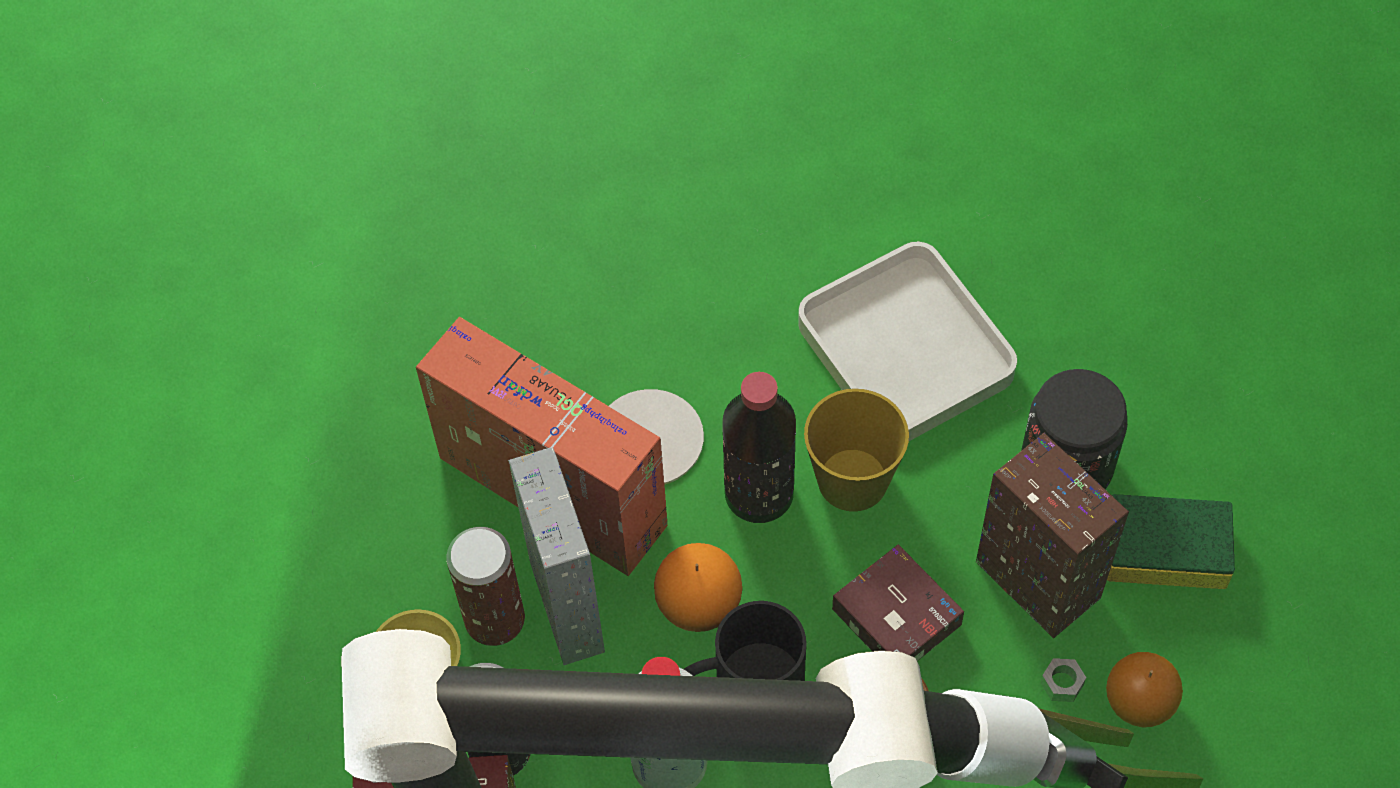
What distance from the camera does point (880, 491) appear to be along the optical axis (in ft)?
6.38

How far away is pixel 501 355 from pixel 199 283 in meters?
0.40

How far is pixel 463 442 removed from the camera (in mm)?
1940

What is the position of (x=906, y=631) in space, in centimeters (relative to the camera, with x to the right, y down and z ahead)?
(17.6, 20.3, 188.3)

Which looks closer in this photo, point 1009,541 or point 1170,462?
point 1009,541

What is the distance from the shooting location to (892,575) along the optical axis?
1.91 metres

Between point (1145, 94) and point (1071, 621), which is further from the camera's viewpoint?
point (1145, 94)

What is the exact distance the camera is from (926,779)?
1.39 meters

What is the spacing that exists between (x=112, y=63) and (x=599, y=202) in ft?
1.74

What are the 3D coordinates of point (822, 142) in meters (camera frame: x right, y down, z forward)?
(0.121, -0.248, 2.177)

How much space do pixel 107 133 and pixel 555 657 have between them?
735mm

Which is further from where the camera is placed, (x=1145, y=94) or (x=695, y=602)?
(x=1145, y=94)

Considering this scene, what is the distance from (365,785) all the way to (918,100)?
2.902ft

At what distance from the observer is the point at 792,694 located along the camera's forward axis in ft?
4.51

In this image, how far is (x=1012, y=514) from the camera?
1.82 m

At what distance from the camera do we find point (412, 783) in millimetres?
1391

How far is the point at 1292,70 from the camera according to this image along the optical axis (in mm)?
2207
